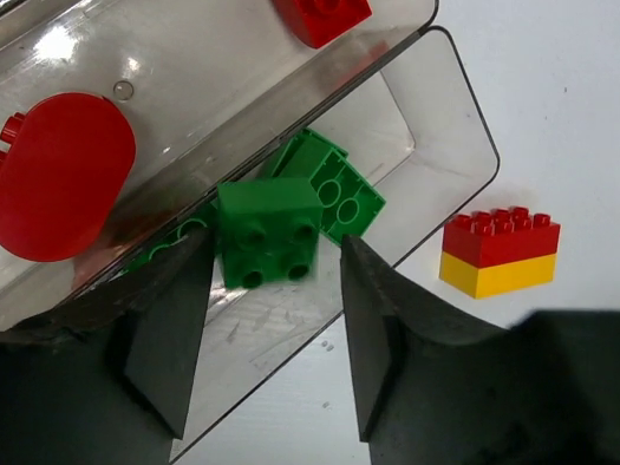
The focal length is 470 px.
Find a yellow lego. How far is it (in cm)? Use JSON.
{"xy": [477, 281], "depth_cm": 26.4}
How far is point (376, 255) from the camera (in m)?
0.120
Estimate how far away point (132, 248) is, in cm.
15.6
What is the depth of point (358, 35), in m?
0.222
